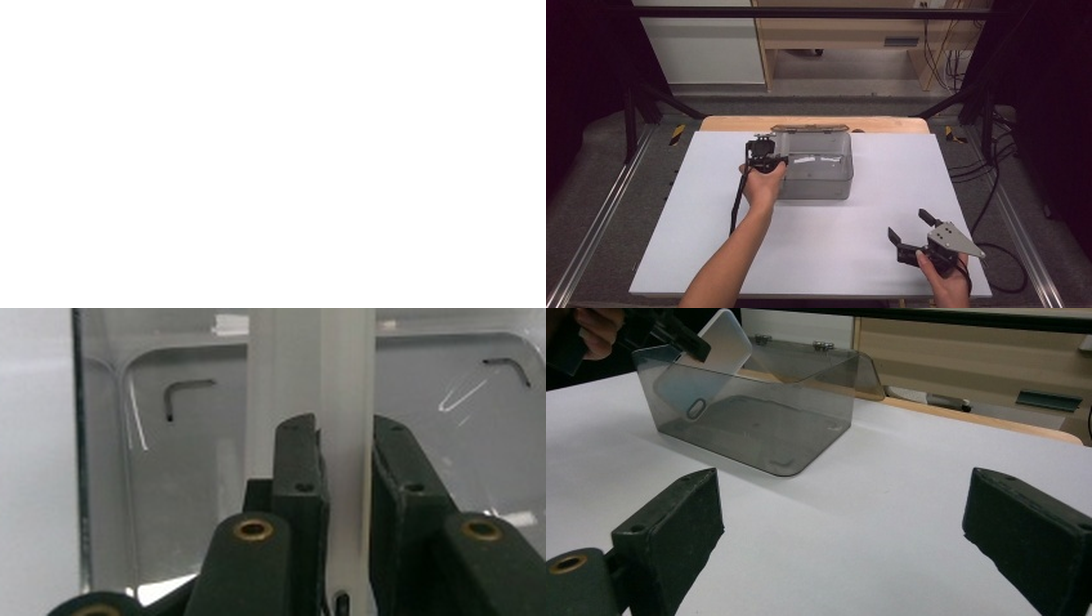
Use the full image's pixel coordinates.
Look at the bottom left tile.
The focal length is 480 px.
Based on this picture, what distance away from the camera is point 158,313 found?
8.64 inches

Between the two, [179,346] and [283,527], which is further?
[179,346]

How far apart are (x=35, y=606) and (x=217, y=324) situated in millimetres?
138

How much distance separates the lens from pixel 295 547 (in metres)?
0.079

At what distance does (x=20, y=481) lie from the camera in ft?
0.590

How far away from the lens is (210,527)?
0.186 m

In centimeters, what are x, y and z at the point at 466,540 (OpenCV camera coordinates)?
(2.8, 1.1, 6.8)

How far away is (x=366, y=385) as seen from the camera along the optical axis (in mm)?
88

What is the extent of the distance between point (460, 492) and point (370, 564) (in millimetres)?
143

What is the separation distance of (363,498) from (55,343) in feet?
0.557

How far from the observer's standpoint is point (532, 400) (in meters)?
0.242

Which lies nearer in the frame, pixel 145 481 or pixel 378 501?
pixel 378 501

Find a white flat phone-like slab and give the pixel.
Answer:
(319,331)

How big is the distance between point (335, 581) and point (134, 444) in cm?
12.9

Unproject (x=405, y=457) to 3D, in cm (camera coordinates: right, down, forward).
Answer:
(2.4, -0.1, 8.6)

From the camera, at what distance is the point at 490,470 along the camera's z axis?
0.221 metres

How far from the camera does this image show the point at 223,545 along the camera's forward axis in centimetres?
7.1

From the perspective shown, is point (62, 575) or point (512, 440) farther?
point (512, 440)
